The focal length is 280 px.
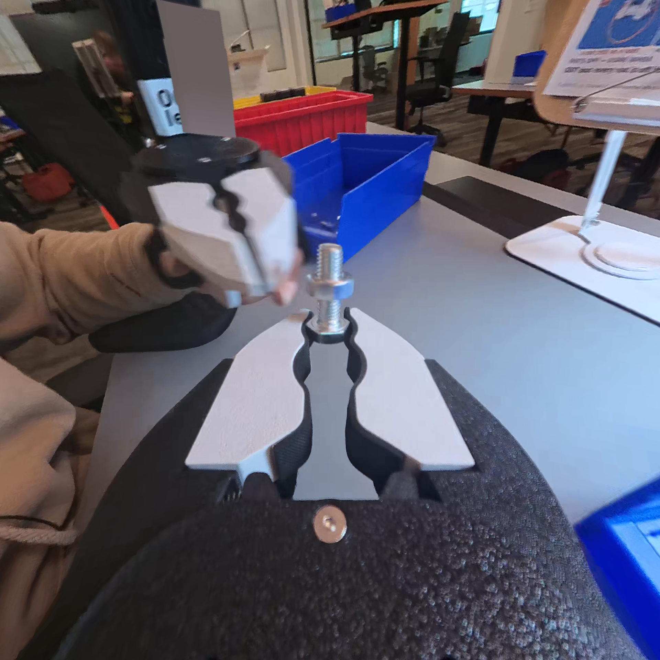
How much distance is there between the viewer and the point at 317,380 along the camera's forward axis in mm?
275

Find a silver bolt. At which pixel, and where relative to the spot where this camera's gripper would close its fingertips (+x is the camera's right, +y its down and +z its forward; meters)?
[329,314], offset (0.000, 0.002, -0.039)

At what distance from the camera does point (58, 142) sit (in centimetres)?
80.9

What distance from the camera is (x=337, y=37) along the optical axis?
3010 mm

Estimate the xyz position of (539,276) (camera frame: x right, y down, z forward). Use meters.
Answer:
(0.261, -0.066, 0.345)

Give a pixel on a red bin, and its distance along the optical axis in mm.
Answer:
[303,118], 725 mm

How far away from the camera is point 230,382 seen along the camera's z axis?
0.085 meters

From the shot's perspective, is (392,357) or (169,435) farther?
(392,357)

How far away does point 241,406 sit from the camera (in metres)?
0.078

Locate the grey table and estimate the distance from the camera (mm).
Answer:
(482, 339), 286 mm

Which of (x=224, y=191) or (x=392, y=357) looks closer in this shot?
(x=392, y=357)

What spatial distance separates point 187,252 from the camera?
0.375 ft

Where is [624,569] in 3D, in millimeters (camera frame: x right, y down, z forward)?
(137, 111, 128)

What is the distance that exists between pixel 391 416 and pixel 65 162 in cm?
117.8

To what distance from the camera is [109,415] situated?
273 mm

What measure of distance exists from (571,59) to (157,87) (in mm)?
397

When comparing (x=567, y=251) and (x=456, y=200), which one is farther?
(x=456, y=200)

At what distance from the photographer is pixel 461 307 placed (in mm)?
322

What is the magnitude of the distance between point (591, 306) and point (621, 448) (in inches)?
6.47

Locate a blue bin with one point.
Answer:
[378, 207]

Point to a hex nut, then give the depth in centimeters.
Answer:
(330,285), 9.6 centimeters

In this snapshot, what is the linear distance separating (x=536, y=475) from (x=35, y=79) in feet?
4.684
